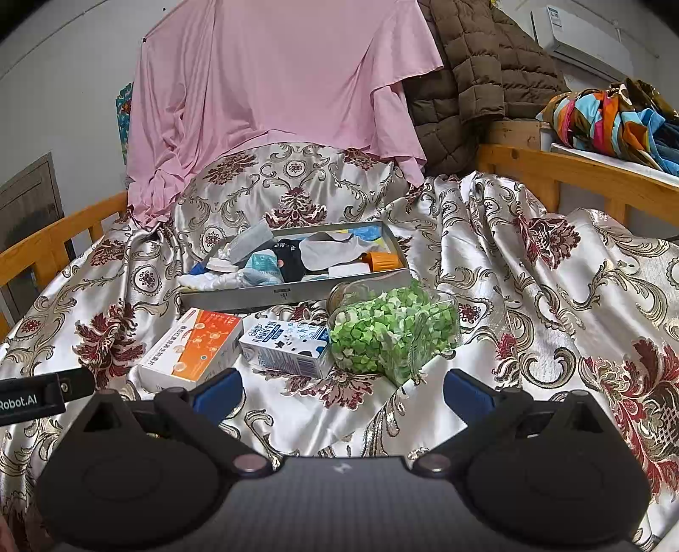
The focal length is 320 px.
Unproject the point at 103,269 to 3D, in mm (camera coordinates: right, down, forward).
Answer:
(-426, -46, 438)

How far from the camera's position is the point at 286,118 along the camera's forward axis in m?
0.989

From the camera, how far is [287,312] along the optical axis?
1.404ft

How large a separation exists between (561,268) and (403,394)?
11.02 inches

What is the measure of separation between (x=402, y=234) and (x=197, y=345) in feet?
1.508

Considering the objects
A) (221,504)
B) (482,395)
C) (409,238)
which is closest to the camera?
(221,504)

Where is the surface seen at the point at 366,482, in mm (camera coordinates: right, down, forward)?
(4, 33, 48)

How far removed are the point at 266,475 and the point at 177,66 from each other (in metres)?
1.400

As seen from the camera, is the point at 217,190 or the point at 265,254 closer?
the point at 265,254

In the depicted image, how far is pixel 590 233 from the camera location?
30.6cm

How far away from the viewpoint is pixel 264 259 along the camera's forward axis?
454mm

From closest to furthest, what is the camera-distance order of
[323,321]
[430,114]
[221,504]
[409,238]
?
[221,504], [323,321], [409,238], [430,114]

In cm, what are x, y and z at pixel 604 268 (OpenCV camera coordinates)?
(29.7, -3.1, 26.7)

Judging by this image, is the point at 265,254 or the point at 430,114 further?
the point at 430,114

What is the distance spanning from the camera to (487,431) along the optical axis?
0.206 ft

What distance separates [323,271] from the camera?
46.4cm

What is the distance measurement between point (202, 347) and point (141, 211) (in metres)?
0.720

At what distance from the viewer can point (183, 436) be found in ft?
0.206

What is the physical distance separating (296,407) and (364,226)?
0.454 m

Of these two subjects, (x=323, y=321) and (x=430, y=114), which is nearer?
(x=323, y=321)

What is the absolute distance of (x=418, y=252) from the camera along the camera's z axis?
0.542 m

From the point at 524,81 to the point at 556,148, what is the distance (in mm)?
363

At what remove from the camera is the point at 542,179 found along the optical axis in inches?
21.00
